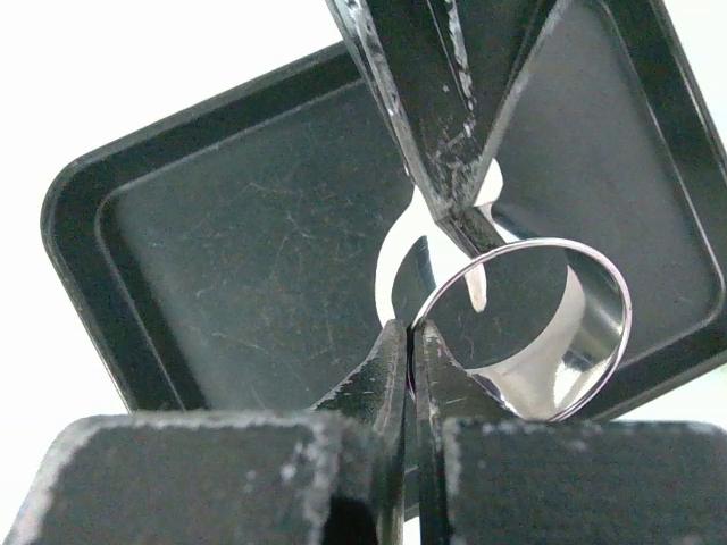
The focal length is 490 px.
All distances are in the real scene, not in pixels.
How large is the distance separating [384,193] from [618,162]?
137 millimetres

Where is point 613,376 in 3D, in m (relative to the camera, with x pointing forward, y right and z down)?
(0.270, 0.146, 0.061)

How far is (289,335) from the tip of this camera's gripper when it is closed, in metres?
0.144

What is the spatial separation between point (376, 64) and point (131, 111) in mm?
206

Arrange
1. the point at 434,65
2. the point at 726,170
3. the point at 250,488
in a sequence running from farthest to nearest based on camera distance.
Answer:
the point at 726,170 > the point at 434,65 > the point at 250,488

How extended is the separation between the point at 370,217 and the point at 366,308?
5.1 cm

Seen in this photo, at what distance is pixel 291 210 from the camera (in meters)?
0.278

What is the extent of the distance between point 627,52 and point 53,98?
322 millimetres

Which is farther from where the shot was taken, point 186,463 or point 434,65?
point 434,65

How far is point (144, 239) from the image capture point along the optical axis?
0.922 feet

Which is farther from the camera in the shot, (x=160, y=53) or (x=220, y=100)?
(x=160, y=53)

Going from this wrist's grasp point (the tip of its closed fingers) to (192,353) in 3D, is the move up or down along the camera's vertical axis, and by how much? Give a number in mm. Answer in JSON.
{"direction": "down", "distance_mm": 27}

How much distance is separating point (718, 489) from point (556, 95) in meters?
0.281

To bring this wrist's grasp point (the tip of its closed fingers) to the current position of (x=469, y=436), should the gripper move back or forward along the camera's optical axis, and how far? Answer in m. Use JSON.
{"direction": "back", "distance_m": 0.115}

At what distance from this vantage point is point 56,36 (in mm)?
281

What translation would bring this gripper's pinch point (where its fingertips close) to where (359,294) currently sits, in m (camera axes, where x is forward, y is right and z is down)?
(0.129, -0.017, -0.005)

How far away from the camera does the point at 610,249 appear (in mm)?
271

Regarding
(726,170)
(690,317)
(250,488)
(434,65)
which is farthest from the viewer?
(690,317)

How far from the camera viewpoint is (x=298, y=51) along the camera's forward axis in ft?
0.906

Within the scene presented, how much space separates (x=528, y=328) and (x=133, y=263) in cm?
22.4

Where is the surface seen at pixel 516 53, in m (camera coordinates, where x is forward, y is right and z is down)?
(0.136, 0.044, -0.063)

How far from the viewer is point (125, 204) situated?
0.281 metres

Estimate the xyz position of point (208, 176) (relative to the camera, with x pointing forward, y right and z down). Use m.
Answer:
(0.279, -0.084, -0.053)

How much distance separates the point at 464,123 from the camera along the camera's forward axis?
0.142 m

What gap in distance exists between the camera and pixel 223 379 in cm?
28.2

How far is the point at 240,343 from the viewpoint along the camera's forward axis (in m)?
0.281

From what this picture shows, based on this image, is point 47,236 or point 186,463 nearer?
point 186,463
